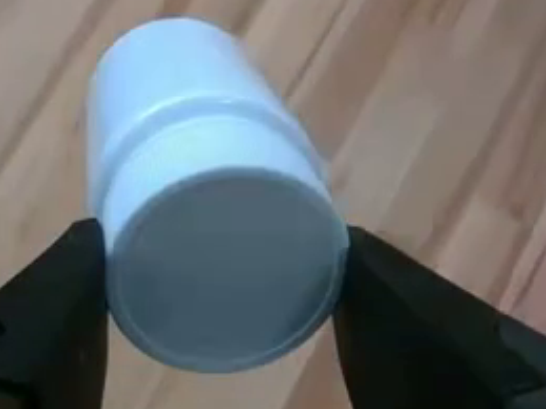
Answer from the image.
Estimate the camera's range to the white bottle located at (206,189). Close to 9.3 centimetres.
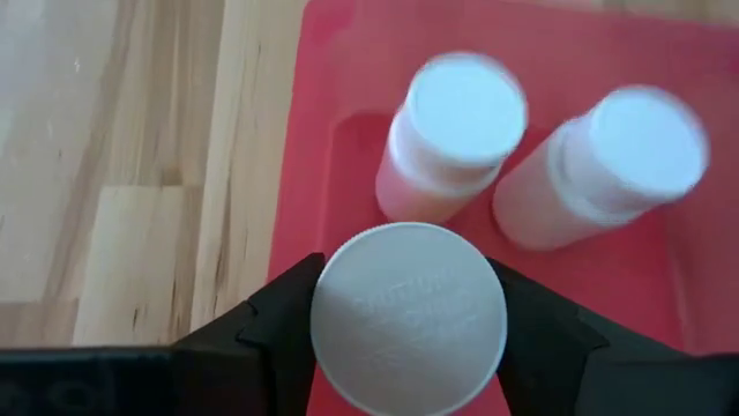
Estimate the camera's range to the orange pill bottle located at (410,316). Close to 7.9 centimetres.
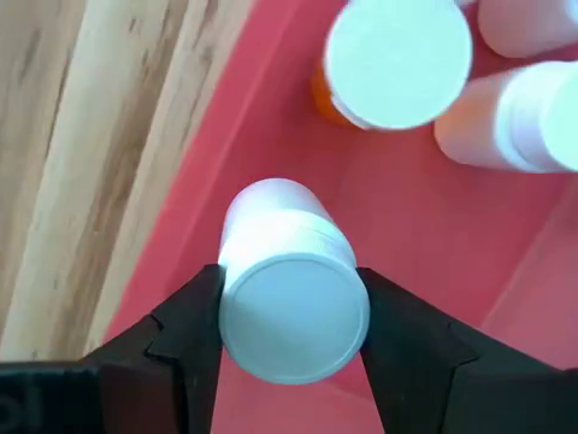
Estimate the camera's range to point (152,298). Close to 20.7 centimetres.
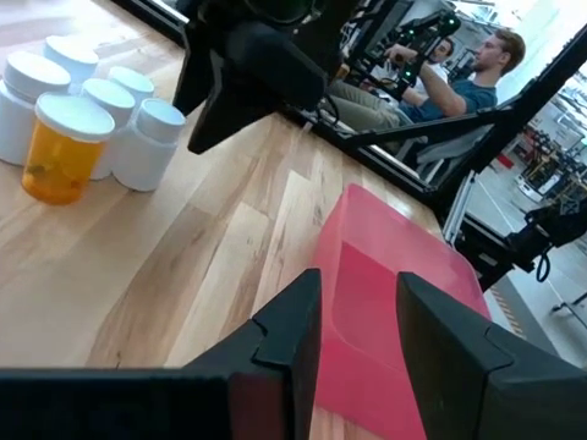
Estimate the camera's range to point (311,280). Close to 9.8 centimetres.
